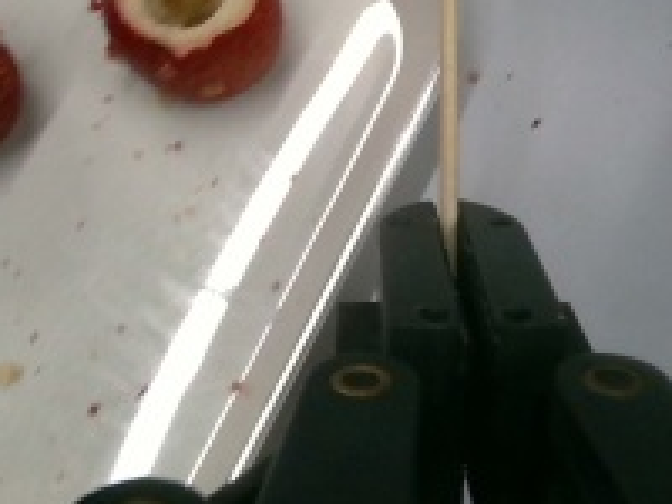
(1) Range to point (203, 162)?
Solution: 13.7 cm
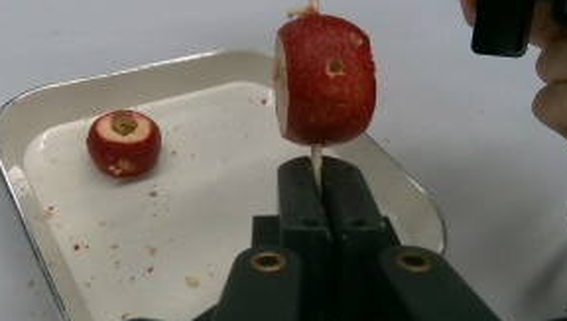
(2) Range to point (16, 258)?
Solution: 14.6 cm
